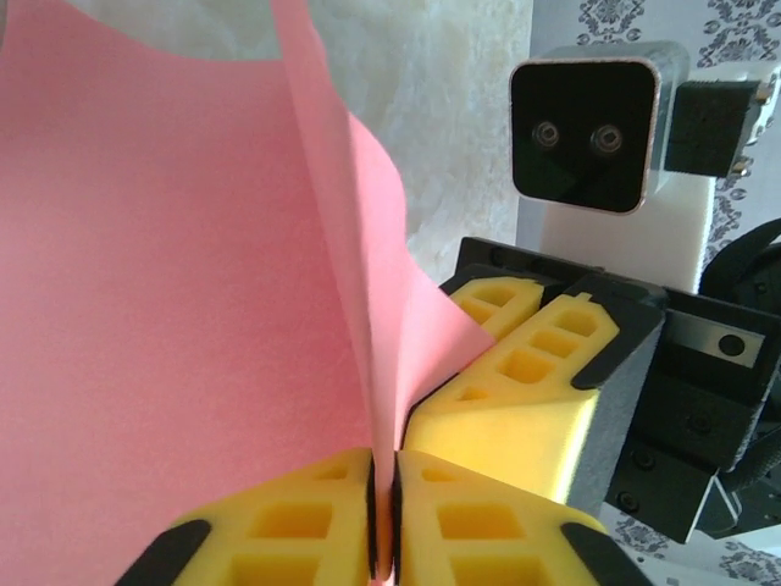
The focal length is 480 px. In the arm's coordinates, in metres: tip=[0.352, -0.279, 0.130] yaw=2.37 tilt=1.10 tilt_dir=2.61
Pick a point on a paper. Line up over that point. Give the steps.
Paper: at (210, 277)
Going straight down, the gripper lands at: (71, 370)
Offset right in the picture ≈ 0.041 m
Offset up in the picture ≈ 0.023 m
Picture right, in the arm's axes = (cos(yaw), sin(yaw)) = (cos(2.37), sin(2.37)) = (-0.717, 0.697)
Picture up, in the arm's axes = (-sin(yaw), cos(yaw)) = (-0.697, -0.717)
Move = offset right × picture right + offset up × picture up = 0.041 × (-0.717, 0.697) + 0.023 × (-0.697, -0.717) = (-0.045, 0.012) m
Goal = tip + move = (0.352, -0.279) + (-0.045, 0.012) = (0.307, -0.267) m
Distance to move = √((-0.045)² + 0.012²) = 0.047 m
Lined up before the move (within 0.02 m)? 0.047 ≥ 0.02, so no
